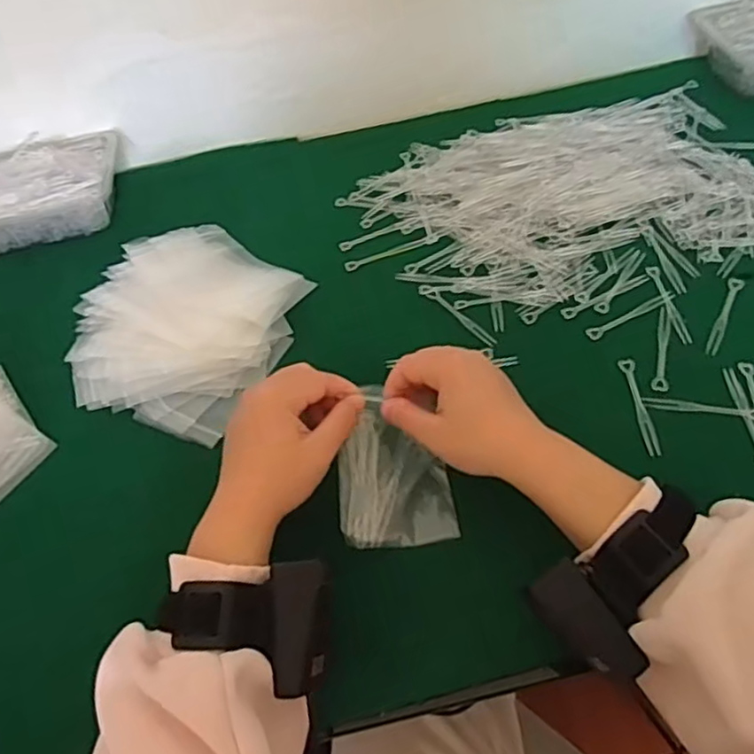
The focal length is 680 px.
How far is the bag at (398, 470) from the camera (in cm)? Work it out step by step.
Endpoints: (379, 386), (379, 549)
Physical size ≈ 11.3 cm
Size in pixels = 549 - 386 = 163 px
Distance from the camera = focal length * physical size / size in pixels = 680 * 11.3 / 163 = 47.1 cm
